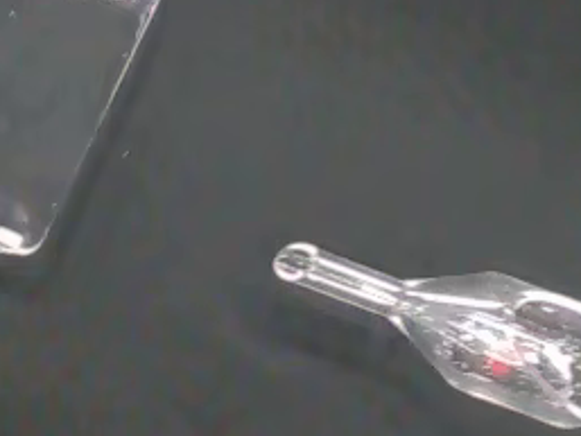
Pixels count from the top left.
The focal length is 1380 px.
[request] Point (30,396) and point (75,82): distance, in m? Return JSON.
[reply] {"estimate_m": 0.092}
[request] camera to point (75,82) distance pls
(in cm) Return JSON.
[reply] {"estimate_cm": 39.7}
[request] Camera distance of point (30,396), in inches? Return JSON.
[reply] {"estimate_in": 14.3}
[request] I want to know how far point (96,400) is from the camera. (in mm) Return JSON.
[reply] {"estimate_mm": 369}
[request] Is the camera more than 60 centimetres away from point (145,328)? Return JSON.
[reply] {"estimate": false}
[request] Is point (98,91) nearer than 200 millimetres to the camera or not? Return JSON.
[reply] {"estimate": false}
